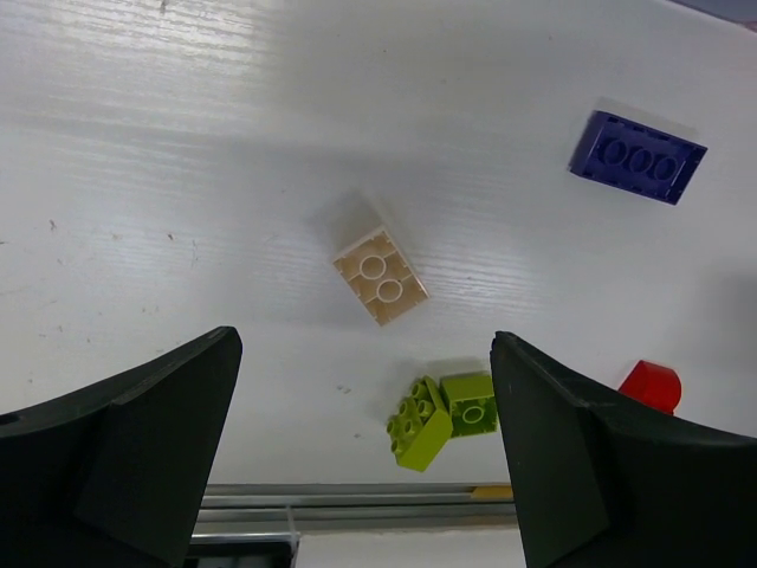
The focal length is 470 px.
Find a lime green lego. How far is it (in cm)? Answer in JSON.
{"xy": [419, 431], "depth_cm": 27.0}
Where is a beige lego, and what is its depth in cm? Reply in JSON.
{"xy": [374, 266], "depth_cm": 22.6}
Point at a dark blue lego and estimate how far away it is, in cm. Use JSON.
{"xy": [623, 154], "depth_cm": 23.1}
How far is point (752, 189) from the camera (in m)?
0.264
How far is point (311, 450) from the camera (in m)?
0.302
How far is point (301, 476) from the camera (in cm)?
31.2
